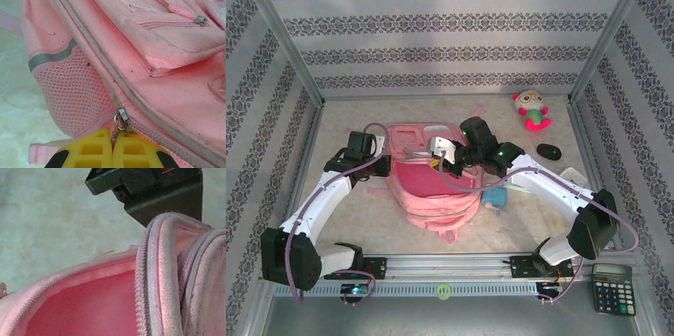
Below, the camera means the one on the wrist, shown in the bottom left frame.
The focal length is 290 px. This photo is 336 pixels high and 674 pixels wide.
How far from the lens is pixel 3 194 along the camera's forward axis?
0.484 metres

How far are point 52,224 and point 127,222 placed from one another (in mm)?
109

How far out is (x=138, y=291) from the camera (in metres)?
0.079

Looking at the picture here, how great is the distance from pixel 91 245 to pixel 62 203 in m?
0.094

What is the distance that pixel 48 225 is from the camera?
0.449 m

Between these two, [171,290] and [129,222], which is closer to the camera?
[171,290]

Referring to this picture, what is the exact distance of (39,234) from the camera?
0.439m

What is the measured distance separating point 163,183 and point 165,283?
0.393ft

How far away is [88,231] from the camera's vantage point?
17.54 inches

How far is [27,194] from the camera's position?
0.488 m

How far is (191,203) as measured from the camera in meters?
0.202

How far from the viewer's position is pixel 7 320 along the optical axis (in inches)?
7.19

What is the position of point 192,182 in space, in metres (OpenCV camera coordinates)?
(0.052, -0.046, 0.191)

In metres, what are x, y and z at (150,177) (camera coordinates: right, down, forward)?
(0.023, -0.044, 0.177)

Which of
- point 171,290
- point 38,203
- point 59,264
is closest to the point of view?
point 171,290

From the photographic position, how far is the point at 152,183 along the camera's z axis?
7.11 inches

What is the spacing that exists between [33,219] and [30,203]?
35 millimetres

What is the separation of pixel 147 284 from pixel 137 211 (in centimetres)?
14.1

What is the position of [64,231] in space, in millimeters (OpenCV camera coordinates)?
(-68, -28, 443)

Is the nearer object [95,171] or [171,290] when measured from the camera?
[171,290]

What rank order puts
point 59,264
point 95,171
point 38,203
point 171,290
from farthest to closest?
point 38,203 → point 59,264 → point 95,171 → point 171,290

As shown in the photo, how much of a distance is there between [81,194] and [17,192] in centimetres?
9.5

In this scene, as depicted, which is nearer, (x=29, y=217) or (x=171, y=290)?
(x=171, y=290)
